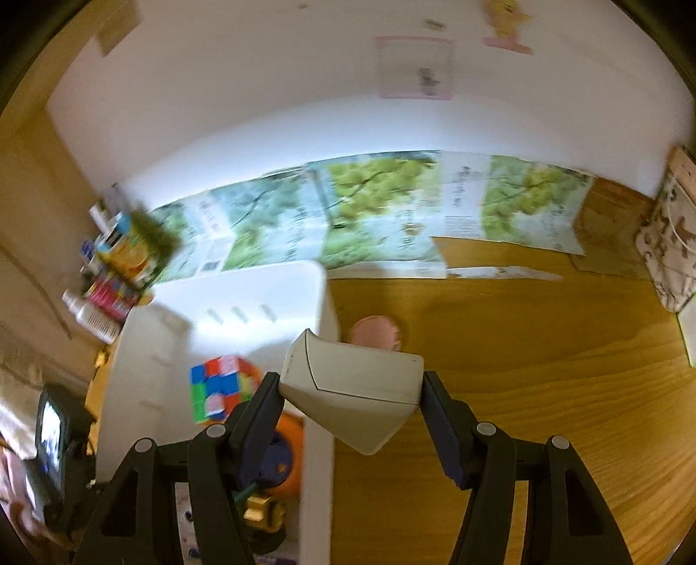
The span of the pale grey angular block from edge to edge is 57 millimeters.
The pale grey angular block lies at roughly 105 millimeters from the camera.
